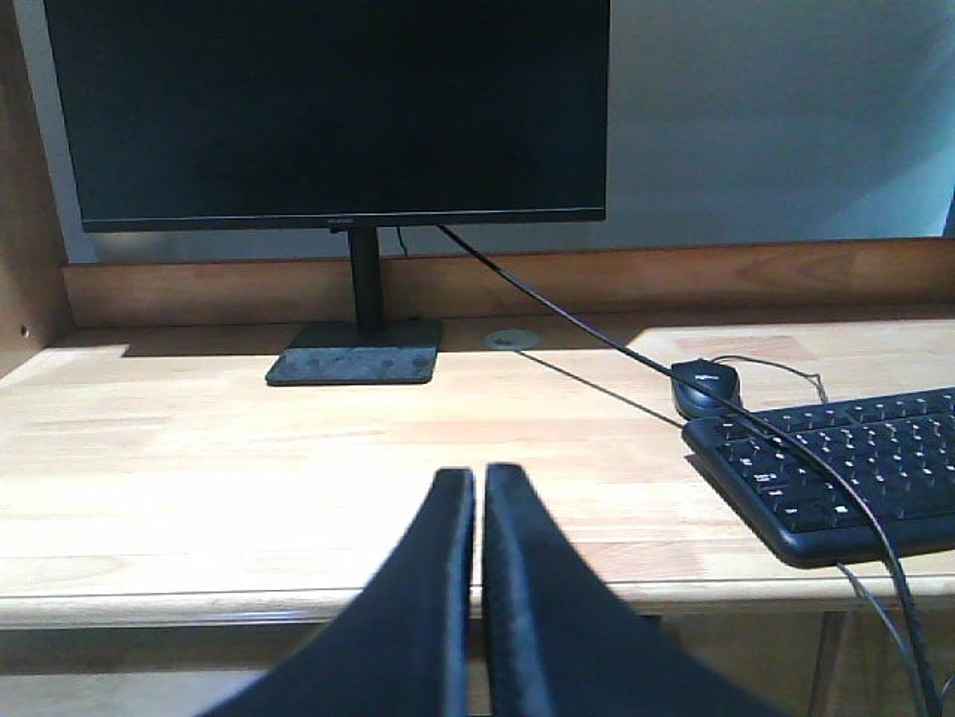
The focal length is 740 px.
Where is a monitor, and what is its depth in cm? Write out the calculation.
Pixel: (330, 112)
Endpoints: (76, 192), (605, 192)
Span in the image = 605 - 76 = 529 px
Actual span ≈ 52.9 cm
Distance from the camera = focal length * actual span / span in the image = 740 * 52.9 / 529 = 74.0 cm
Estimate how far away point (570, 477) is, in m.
0.58
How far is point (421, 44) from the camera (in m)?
0.71
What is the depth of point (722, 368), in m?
0.69
